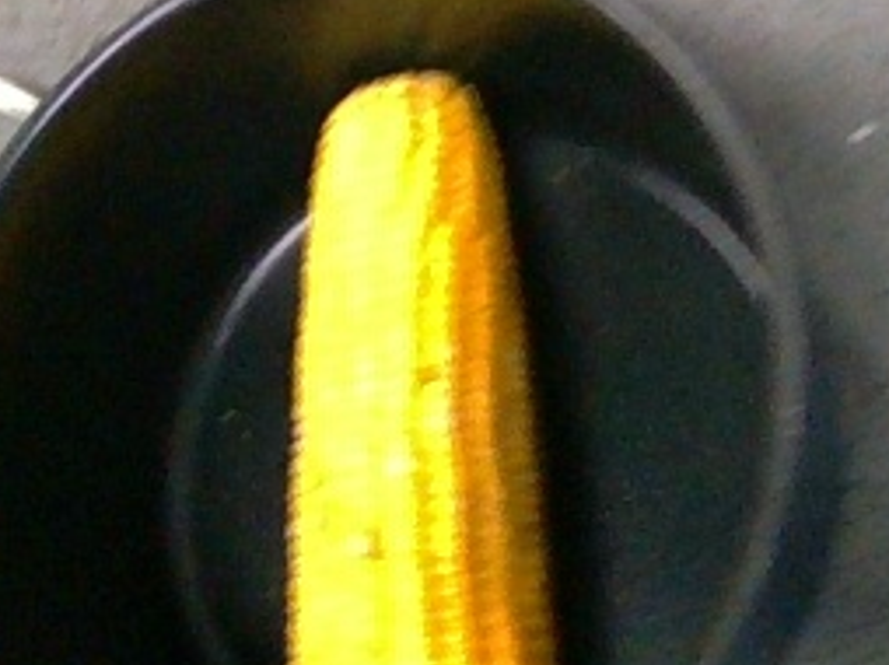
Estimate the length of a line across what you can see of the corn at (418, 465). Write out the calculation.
Physical size ~ 5.0 cm
Edges: (288, 465), (540, 465)
Apparent size = 540 - 288 = 252 px
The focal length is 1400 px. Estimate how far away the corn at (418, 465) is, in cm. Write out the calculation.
Distance = focal length * physical size / apparent size = 1400 * 5.0 / 252 = 27.8 cm
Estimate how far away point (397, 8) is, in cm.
28.5
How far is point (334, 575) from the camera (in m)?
0.257
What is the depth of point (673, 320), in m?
0.302
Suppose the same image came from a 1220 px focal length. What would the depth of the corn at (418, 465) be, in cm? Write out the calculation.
Distance = focal length * physical size / apparent size = 1220 * 5.0 / 252 = 24.2 cm
